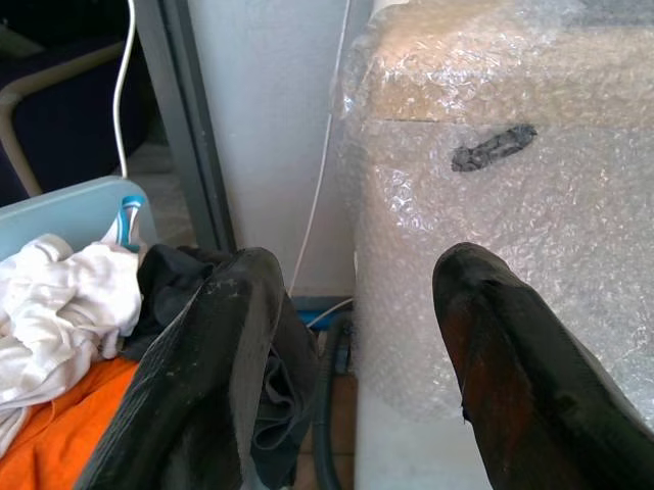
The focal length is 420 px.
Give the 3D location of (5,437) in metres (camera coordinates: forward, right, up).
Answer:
(0.286, -0.226, -0.134)

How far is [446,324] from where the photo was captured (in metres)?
0.10

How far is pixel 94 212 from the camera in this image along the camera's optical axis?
0.47 metres

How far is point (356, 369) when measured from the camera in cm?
44.5

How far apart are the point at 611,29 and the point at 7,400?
0.47 metres

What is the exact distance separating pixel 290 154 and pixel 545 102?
675 millimetres

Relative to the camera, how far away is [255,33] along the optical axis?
75.6 cm

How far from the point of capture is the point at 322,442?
0.86 meters

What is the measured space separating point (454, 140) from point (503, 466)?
0.24m

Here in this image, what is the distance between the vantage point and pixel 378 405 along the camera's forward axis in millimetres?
461

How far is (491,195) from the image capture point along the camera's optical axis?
287 mm

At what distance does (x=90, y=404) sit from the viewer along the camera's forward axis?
1.019ft

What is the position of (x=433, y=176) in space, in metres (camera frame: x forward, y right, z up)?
(0.290, 0.073, 0.048)

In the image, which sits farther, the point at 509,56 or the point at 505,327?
the point at 509,56

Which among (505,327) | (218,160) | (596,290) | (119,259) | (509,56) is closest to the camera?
(505,327)

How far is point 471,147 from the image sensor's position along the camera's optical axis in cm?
27.5

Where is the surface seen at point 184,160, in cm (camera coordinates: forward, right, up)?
(85.2, -30.2, 17.4)

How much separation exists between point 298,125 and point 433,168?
613 mm

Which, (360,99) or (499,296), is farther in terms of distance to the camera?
(360,99)

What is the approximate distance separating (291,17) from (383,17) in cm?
53.8

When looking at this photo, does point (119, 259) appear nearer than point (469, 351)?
No

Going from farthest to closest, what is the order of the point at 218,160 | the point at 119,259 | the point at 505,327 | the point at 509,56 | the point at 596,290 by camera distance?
the point at 218,160 → the point at 119,259 → the point at 596,290 → the point at 509,56 → the point at 505,327

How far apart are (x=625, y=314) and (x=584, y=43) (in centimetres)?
19.7
